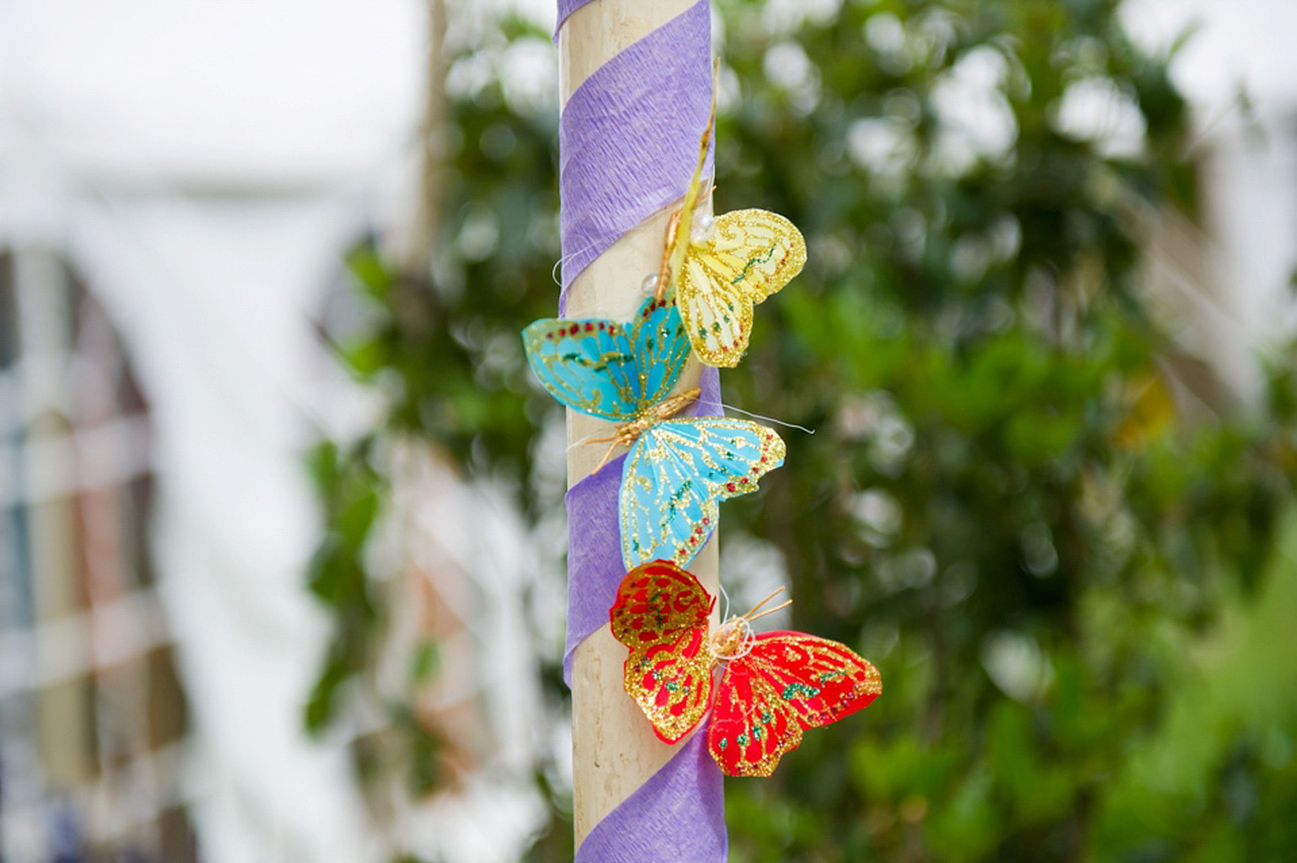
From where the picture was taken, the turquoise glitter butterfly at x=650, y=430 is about 39 centimetres away.
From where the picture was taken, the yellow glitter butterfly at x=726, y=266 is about 40 centimetres away.
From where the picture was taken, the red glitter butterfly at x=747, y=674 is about 40 centimetres away.
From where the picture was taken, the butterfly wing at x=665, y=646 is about 38 centimetres away.
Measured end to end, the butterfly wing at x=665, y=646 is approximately 4 centimetres.
